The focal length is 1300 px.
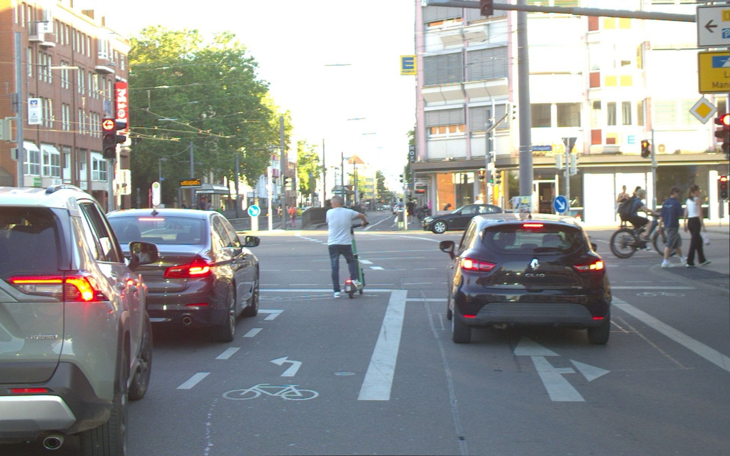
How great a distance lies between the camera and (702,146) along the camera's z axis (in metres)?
69.3

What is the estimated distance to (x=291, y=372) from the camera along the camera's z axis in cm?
1233

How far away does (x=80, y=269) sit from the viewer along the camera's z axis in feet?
22.7

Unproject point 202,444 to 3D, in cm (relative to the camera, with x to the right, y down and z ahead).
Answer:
(-107, 148, 876)

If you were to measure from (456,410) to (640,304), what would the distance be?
10.5 m

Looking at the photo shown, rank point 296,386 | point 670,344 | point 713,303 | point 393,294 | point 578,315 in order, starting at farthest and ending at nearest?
point 393,294
point 713,303
point 670,344
point 578,315
point 296,386

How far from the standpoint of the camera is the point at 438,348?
14310 millimetres

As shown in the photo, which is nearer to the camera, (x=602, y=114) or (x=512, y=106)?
(x=512, y=106)

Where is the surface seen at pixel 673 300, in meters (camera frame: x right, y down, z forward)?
(4.92, 1.22, 20.63)

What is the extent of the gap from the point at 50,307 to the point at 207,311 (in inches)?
268

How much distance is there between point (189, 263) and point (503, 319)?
3.37m

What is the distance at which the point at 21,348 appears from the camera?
672cm

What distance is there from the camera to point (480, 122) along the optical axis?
7112 centimetres

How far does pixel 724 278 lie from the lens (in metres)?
25.7

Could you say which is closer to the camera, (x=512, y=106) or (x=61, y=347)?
(x=61, y=347)

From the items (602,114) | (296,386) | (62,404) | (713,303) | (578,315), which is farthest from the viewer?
(602,114)

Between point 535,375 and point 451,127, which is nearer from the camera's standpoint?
point 535,375

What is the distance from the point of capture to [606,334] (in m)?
14.0

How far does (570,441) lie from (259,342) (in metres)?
6.52

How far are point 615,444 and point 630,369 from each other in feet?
13.4

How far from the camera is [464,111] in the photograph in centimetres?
7188

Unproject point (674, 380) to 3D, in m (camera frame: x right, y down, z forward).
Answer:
(2.86, 1.43, 11.95)

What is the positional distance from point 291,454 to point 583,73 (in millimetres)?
62798
